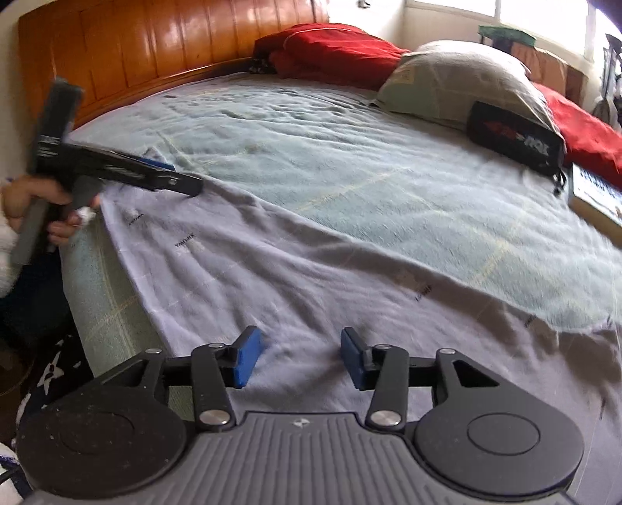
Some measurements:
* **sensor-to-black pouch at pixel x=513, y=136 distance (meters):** 0.400
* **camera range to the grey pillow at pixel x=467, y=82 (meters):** 0.455
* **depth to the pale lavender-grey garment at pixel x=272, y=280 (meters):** 0.200
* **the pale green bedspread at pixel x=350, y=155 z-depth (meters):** 0.361
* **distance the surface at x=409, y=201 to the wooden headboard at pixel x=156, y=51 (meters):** 1.087
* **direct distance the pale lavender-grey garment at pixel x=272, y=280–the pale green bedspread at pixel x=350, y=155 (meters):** 0.240
